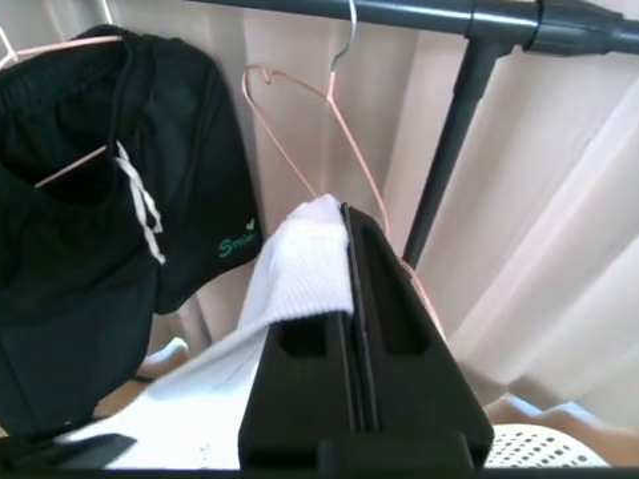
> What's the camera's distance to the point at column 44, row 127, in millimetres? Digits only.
449
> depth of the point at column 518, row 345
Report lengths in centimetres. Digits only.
107.5
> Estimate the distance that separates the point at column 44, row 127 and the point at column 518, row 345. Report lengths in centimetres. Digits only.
106.8
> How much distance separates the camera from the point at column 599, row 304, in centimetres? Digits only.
87.3
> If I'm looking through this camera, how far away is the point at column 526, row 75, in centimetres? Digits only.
53.0
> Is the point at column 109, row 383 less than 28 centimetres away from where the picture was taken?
No
